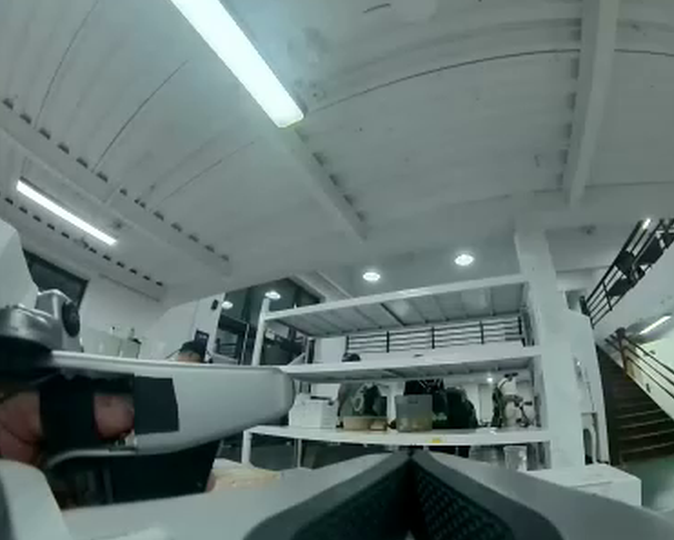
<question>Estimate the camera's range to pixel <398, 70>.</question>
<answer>about 141.7 cm</answer>
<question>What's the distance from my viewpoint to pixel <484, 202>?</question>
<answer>about 213.6 cm</answer>
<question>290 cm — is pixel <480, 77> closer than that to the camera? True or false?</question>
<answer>true</answer>
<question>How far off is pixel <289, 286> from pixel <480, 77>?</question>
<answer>about 578.3 cm</answer>
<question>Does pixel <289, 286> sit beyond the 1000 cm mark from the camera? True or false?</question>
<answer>false</answer>
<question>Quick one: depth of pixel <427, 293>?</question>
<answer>about 151.2 cm</answer>
